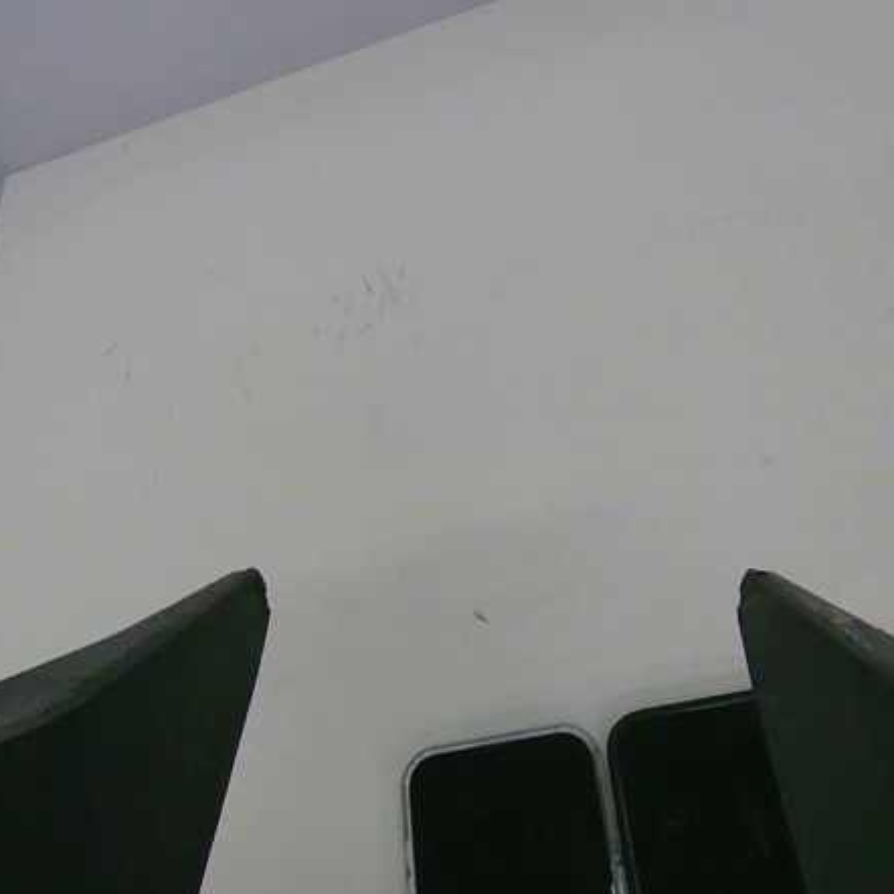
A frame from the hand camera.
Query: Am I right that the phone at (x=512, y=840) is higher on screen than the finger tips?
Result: No.
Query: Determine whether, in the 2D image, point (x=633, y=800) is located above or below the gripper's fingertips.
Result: Below.
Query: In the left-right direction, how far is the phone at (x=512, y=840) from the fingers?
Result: Right 2 millimeters.
